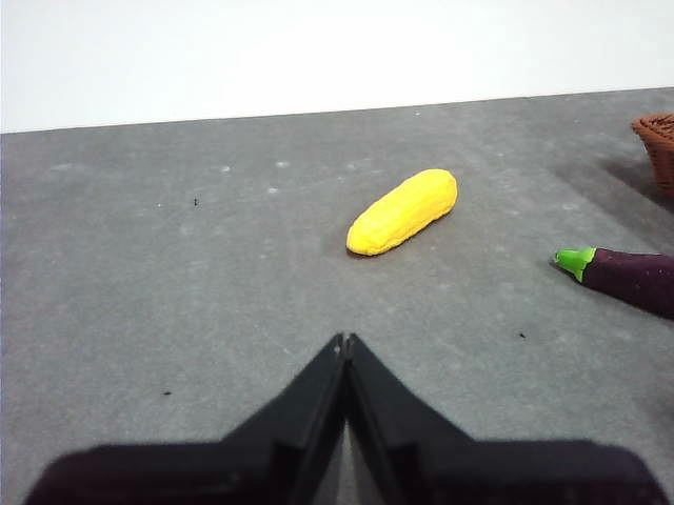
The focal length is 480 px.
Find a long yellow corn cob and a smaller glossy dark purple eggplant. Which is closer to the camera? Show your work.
Long yellow corn cob: pixel (403, 210), depth: about 38.3 cm
Smaller glossy dark purple eggplant: pixel (630, 279), depth: about 32.3 cm
Depths: 32.3 < 38.3
Closer to the camera: smaller glossy dark purple eggplant
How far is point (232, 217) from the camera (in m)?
0.443
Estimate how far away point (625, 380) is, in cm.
27.5
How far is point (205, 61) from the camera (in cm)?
65.1
